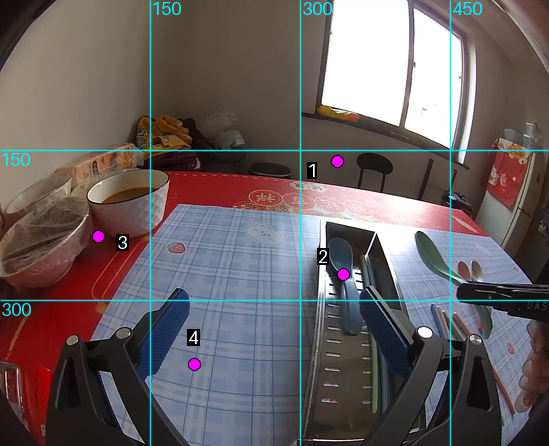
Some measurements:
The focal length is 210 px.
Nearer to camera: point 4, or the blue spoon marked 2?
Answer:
point 4
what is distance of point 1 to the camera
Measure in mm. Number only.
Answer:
1239
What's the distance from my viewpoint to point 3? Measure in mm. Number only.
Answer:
265
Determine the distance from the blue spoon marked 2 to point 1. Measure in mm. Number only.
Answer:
1143
